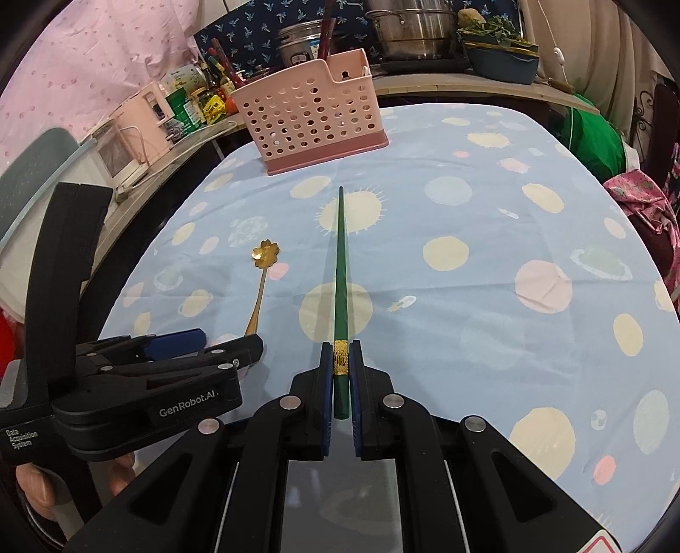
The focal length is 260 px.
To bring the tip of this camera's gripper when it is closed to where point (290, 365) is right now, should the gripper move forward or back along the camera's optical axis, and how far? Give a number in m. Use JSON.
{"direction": "forward", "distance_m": 0.038}

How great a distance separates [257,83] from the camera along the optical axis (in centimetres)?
24.7

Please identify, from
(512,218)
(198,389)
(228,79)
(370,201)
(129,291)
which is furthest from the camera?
(228,79)

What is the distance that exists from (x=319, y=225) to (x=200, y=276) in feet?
0.462

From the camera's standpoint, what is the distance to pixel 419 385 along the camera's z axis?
5.39 inches

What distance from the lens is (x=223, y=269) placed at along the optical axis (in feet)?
0.823

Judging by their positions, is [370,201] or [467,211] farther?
[370,201]

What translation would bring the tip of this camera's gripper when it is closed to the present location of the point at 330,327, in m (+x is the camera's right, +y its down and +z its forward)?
(-0.009, -0.008, 0.048)

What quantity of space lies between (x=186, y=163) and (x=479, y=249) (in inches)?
28.20

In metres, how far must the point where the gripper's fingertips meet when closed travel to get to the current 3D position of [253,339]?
0.068

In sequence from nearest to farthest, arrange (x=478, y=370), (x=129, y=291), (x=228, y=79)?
(x=478, y=370) → (x=129, y=291) → (x=228, y=79)

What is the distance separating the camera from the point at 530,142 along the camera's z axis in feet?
0.864

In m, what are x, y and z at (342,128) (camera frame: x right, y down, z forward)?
(0.001, -0.209, 0.305)

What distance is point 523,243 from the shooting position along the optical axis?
0.556ft

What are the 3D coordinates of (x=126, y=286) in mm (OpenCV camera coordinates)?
(-334, 1, 307)

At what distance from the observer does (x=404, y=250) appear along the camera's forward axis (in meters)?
0.200

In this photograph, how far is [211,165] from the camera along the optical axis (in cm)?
64.6

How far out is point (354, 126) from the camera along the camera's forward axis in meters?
0.304

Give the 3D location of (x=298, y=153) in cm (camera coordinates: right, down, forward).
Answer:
(-6.0, -18.6, 33.6)

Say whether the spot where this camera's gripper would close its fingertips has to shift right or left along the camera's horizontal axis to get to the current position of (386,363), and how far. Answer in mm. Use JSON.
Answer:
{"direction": "right", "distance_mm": 26}

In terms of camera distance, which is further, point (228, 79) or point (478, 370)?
point (228, 79)

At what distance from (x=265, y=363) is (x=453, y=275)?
14.4cm

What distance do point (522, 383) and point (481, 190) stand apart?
0.598ft

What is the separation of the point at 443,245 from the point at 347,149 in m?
0.220

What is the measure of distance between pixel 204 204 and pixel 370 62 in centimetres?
103.6

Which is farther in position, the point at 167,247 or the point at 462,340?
the point at 167,247

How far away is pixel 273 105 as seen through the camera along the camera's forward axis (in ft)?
0.914
